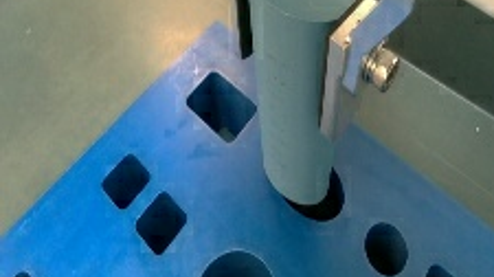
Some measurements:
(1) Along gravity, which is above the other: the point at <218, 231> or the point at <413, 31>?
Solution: The point at <218, 231>.
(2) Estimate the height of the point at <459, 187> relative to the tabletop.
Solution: Approx. 0.0 cm.
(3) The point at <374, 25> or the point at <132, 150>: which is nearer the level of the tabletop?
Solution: The point at <132, 150>.
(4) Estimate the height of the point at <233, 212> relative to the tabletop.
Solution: Approx. 5.0 cm.
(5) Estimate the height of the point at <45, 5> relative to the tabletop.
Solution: Approx. 0.0 cm.
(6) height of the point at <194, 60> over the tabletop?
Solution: Approx. 5.1 cm.
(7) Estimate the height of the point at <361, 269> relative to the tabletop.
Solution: Approx. 5.0 cm.
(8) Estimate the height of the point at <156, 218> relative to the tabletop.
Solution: Approx. 3.9 cm.
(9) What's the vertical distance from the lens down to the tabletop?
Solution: Approx. 22.5 cm.
